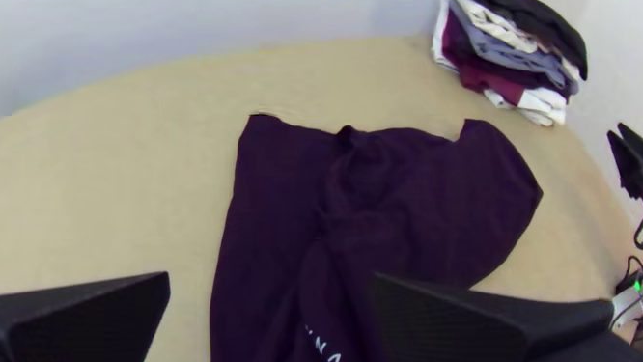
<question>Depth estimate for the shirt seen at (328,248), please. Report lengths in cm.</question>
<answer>26.7</answer>
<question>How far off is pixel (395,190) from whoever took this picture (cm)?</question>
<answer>33.2</answer>
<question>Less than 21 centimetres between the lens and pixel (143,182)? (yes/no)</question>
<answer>No.</answer>
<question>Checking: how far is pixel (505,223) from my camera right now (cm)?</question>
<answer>32.5</answer>
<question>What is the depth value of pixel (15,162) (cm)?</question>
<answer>29.2</answer>
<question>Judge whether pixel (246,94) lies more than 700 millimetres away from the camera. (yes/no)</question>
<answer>No.</answer>
